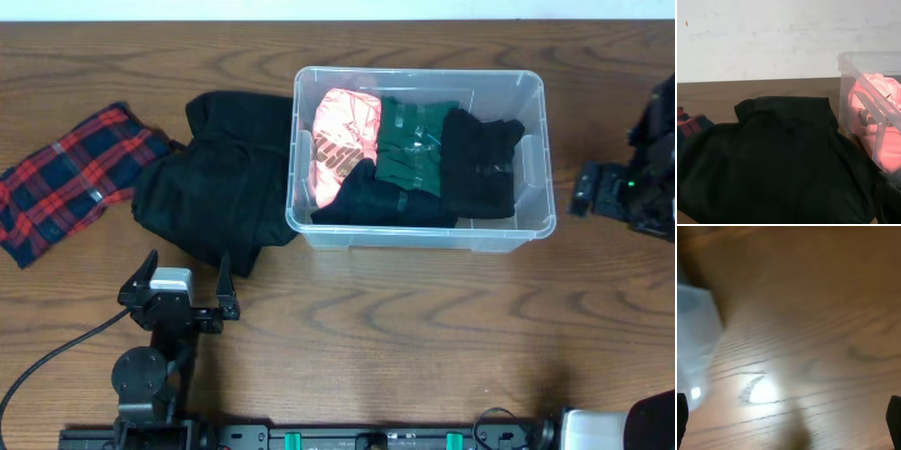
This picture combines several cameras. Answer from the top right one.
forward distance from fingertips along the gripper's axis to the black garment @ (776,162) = 0.137 m
